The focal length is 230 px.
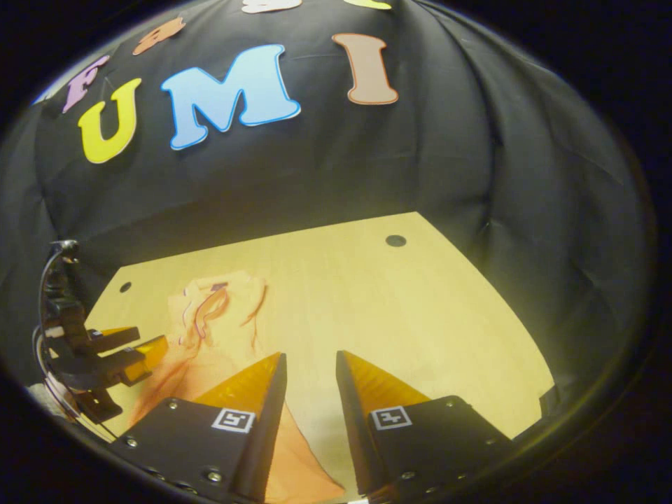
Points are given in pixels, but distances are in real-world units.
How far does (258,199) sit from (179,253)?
36.0 centimetres

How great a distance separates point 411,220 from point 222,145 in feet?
1.964

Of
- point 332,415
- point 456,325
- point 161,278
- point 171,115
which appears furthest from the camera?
point 161,278

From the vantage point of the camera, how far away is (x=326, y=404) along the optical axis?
0.229 metres

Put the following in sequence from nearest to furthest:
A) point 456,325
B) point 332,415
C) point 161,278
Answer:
point 332,415, point 456,325, point 161,278

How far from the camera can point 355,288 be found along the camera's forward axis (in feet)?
1.423

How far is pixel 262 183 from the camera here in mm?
568

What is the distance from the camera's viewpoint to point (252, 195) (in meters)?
0.582

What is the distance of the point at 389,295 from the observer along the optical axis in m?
0.404

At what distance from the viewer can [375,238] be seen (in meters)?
0.592

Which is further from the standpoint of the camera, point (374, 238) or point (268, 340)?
point (374, 238)

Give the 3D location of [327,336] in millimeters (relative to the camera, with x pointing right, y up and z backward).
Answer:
(-12, -154, -338)

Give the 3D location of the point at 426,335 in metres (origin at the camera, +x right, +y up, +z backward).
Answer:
(0.146, -0.147, -0.312)

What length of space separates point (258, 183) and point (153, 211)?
0.369m

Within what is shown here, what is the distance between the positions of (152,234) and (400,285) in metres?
0.768

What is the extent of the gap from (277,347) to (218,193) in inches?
19.49

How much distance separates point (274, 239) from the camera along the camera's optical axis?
0.652 metres

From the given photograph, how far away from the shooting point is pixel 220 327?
357 mm

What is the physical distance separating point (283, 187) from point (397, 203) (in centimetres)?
35.5

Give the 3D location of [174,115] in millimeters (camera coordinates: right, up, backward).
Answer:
(-429, 442, -387)

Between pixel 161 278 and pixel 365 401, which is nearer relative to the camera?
pixel 365 401

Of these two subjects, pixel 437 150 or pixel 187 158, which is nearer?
pixel 187 158

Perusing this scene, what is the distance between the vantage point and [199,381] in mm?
247
